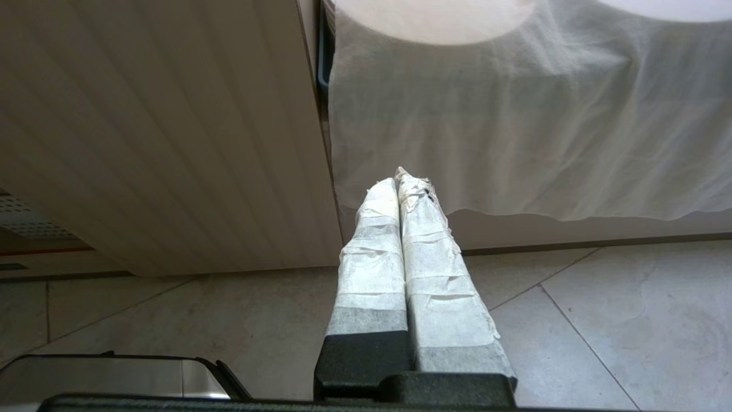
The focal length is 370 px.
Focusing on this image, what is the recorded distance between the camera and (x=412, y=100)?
39.1 cm

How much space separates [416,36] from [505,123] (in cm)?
14.1

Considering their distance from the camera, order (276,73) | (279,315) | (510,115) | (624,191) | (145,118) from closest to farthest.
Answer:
(276,73) → (145,118) → (510,115) → (624,191) → (279,315)

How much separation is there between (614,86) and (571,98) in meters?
0.048

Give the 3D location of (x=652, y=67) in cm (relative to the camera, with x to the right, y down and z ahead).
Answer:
(29.9, -14.8, 38.0)

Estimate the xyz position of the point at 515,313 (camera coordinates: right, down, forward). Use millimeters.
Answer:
(275, 197, 682)

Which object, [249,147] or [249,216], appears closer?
[249,147]

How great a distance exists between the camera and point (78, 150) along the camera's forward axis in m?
0.402

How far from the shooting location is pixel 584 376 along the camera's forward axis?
0.622 meters

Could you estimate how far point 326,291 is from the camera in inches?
28.58

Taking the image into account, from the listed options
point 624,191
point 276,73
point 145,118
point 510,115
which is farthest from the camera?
point 624,191

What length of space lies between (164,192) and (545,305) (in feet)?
2.203

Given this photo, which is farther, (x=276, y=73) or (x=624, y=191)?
(x=624, y=191)

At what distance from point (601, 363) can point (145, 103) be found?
30.68 inches

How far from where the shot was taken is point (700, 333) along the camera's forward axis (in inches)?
25.92

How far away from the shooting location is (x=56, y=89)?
33.3cm

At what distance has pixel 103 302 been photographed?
730 mm

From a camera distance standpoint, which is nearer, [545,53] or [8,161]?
[545,53]

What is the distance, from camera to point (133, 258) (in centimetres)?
64.1

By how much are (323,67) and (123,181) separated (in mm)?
291

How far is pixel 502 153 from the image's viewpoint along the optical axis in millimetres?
453

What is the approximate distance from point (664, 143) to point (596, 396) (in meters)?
0.424

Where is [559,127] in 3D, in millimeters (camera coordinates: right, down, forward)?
(221, -93, 421)
